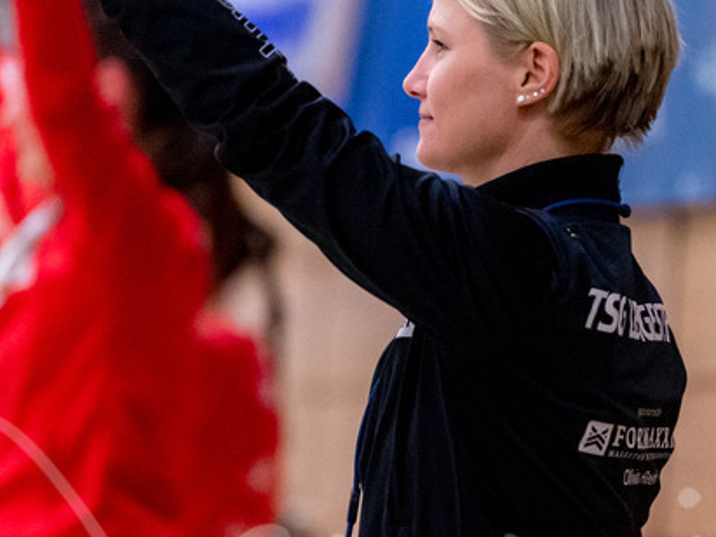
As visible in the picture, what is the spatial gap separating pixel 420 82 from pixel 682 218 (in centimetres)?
378

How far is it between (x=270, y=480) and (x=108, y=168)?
198 cm

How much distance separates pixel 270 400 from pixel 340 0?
1998mm

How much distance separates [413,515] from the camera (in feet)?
10.6

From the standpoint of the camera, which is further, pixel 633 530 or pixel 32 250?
pixel 32 250

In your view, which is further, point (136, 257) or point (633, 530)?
point (136, 257)

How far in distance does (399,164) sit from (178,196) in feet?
8.38

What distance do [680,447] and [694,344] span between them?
0.21 metres

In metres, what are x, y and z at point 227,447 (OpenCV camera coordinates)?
(-0.21, 0.29, 5.96)

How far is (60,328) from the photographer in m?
5.21

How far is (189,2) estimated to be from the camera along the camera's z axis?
3.16m

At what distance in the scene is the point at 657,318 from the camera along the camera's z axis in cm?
342

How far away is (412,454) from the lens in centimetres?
326

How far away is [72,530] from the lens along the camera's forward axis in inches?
201

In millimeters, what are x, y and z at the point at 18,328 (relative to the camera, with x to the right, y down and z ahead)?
(-489, 87, 5260)

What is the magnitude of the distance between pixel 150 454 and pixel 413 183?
223 cm

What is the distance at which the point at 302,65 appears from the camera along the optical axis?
8.53 metres

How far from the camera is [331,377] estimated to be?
377 inches

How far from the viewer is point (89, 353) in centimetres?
520

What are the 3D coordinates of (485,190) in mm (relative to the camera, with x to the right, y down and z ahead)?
(118, -72, 3386)
